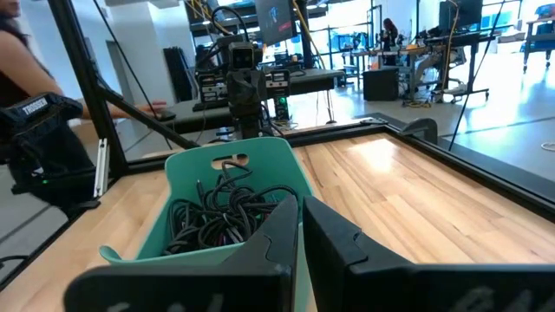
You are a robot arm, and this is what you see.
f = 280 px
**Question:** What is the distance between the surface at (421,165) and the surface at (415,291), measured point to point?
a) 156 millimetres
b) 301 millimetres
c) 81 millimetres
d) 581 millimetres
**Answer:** d)

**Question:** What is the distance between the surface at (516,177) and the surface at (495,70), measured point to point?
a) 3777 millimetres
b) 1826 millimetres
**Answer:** a)

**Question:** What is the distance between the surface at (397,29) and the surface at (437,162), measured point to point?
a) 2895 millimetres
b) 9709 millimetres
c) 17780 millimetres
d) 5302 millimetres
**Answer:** d)

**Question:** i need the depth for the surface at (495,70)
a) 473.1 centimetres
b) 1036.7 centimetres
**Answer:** a)

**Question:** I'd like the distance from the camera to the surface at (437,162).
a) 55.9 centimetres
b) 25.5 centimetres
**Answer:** a)

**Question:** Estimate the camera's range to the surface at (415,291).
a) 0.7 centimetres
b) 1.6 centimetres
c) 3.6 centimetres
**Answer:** c)

